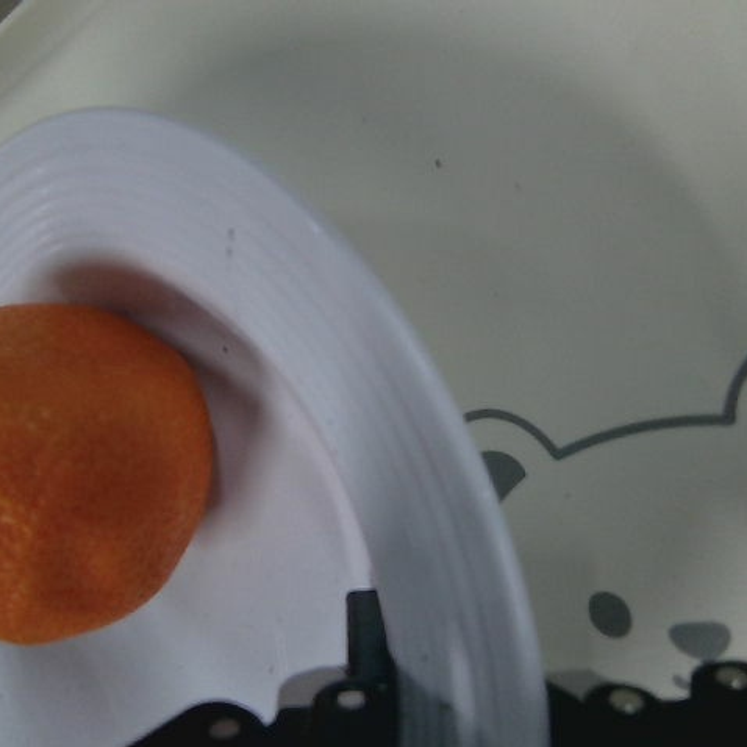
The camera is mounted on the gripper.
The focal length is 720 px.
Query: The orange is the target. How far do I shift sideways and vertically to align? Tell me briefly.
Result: Roughly 0.07m left and 0.05m up.
